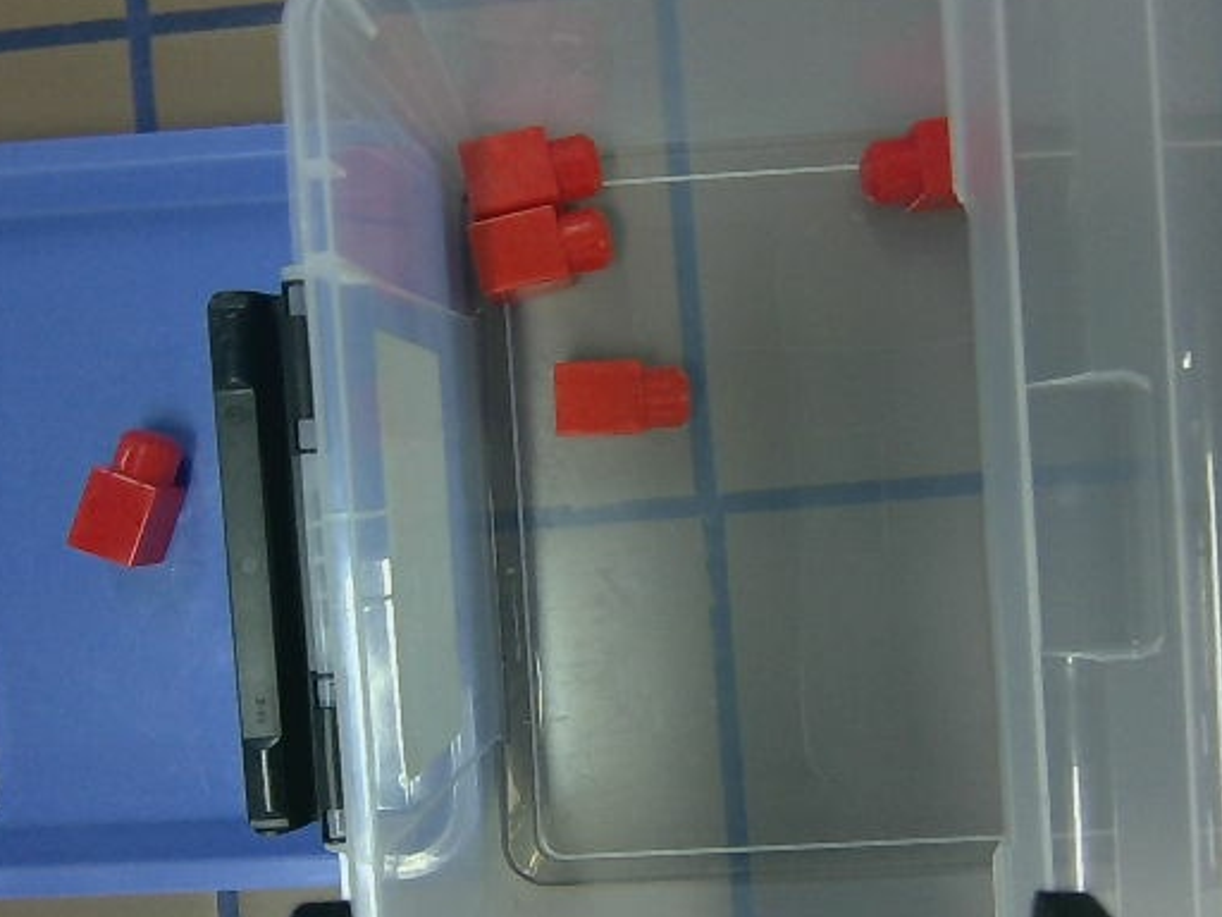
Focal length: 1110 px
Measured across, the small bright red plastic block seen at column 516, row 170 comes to 3.2 cm.
